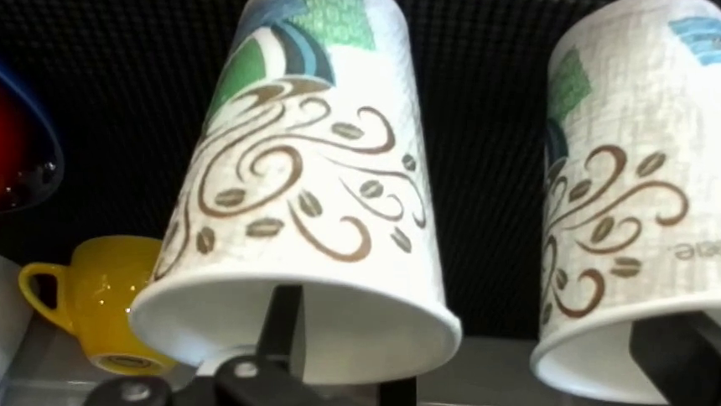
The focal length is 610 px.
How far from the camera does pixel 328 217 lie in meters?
0.136

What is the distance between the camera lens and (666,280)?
142mm

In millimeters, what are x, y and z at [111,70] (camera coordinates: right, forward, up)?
(-95, 236, 50)

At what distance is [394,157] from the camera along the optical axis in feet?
0.518

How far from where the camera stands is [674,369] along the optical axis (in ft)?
0.455

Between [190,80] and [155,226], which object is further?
[155,226]

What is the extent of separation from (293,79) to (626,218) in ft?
0.306

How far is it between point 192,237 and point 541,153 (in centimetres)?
17.7

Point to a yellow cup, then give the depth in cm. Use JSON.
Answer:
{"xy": [114, 304], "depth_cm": 33.4}

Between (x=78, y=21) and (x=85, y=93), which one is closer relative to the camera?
(x=78, y=21)

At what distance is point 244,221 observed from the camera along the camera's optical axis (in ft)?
0.446

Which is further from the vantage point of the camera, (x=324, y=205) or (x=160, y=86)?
(x=160, y=86)

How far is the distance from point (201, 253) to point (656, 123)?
0.124 m

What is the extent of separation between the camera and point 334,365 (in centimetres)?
18.7

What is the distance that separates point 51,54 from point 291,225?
150 mm

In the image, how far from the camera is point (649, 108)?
6.78 inches

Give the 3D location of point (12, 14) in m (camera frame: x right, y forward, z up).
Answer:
(-0.120, 0.215, 0.065)

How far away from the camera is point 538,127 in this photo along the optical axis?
0.256 m
